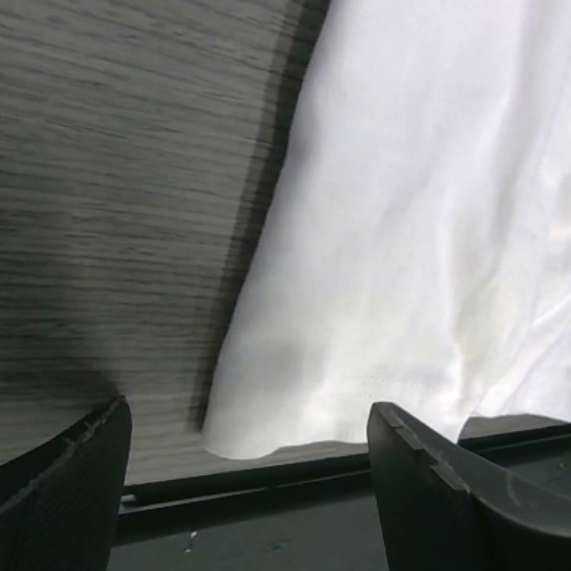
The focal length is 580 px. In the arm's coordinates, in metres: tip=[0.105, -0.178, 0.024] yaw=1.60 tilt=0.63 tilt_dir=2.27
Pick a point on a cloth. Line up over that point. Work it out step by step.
Cloth: at (509, 155)
Where the gripper would land: (233, 394)
Gap right in the picture ≈ 0.096 m
Gap up in the picture ≈ 0.055 m
Picture right, in the arm's axes = (cos(yaw), sin(yaw)) = (cos(1.60), sin(1.60)) = (-0.029, 1.000)
Picture up, in the arm's axes = (-sin(yaw), cos(yaw)) = (-1.000, -0.029)
Move = gap right · picture right + gap up · picture up = 0.096 · (-0.029, 1.000) + 0.055 · (-1.000, -0.029) = (-0.058, 0.094) m
Target = tip + move = (0.105, -0.178) + (-0.058, 0.094) = (0.047, -0.084) m
Length of the move = √((-0.058)² + 0.094²) = 0.110 m
Lined up before the move (within 0.02 m)? 0.110 ≥ 0.02, so no
